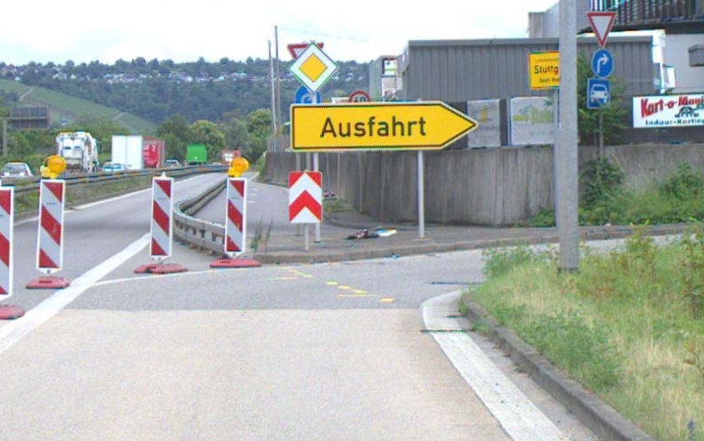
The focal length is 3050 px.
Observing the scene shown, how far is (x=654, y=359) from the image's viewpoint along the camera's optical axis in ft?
64.2

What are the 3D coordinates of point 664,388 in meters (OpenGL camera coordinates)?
(1.79, -0.96, -17.54)

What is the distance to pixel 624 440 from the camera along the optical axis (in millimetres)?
16476

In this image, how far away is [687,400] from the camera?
16590 millimetres

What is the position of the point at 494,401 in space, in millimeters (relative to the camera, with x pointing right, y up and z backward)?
(907, -1141, -19438)

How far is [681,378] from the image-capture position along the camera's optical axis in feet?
59.6

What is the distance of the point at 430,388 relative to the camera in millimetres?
20277

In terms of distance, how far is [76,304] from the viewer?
31601mm

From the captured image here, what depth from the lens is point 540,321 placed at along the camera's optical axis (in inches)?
1001

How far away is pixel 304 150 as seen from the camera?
4578 cm

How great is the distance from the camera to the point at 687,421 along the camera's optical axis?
15964mm
